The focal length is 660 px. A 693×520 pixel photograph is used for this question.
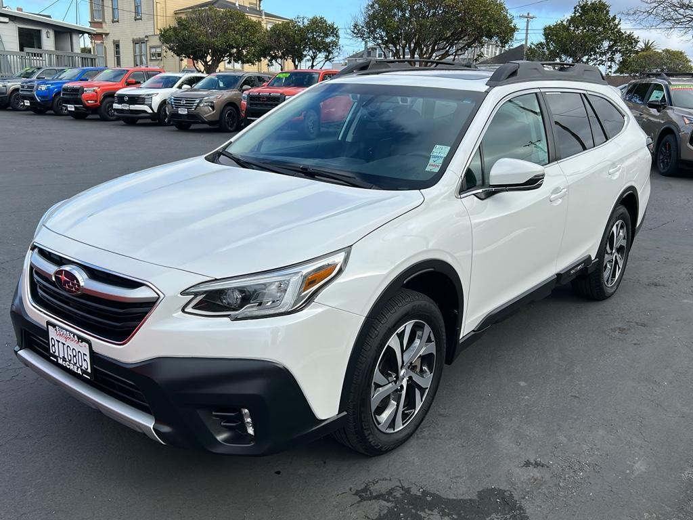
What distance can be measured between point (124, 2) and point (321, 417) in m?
53.1

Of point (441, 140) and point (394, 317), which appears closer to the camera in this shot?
point (394, 317)

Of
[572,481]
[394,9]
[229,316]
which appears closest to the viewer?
[229,316]

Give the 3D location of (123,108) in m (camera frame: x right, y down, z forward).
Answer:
(-6.92, -4.69, 20.50)

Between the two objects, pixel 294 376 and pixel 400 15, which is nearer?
pixel 294 376

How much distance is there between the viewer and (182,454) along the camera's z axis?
124 inches

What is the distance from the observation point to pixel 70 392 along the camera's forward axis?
9.09 ft

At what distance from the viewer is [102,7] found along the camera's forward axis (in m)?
51.4

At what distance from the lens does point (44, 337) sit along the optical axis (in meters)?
2.87

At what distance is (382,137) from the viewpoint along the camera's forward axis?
3.77 meters

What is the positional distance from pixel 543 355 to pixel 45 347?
301 centimetres

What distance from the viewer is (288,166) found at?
146 inches

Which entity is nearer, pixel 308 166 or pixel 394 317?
pixel 394 317

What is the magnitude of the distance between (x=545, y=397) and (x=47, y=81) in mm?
24689

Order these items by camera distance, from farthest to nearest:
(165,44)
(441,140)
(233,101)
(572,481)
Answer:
(165,44), (233,101), (441,140), (572,481)

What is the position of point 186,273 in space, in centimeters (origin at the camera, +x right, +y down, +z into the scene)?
(-61, 5, 252)

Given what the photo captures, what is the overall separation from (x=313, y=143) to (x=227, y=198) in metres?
0.93

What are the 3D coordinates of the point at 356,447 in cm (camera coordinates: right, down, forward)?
(5, 85, 300)

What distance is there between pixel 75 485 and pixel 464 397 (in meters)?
2.07

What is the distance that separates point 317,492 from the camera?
2.89 meters

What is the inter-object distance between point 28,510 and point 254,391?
1.14 m

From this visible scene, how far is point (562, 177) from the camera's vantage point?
421cm

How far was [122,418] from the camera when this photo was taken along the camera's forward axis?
2.60 m
